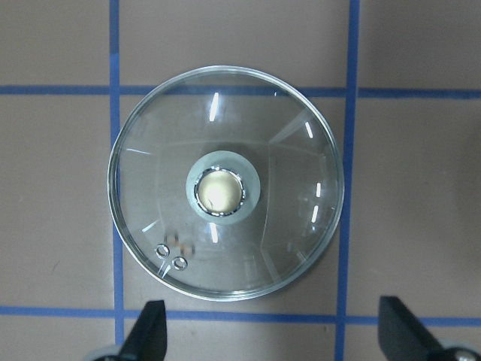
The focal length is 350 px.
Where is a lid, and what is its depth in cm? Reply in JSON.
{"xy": [248, 256], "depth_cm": 35.4}
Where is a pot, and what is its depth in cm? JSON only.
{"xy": [150, 134], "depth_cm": 34.2}
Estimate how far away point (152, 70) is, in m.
0.34
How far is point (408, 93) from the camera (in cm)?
34.2
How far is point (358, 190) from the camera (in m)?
0.35
